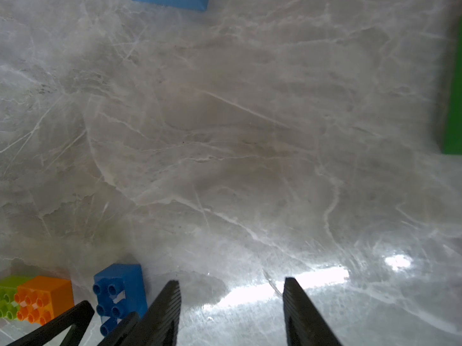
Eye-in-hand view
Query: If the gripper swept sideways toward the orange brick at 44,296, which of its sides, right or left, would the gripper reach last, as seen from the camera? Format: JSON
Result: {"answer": "left"}
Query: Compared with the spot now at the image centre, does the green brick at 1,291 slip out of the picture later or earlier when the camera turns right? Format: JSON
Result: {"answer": "earlier"}
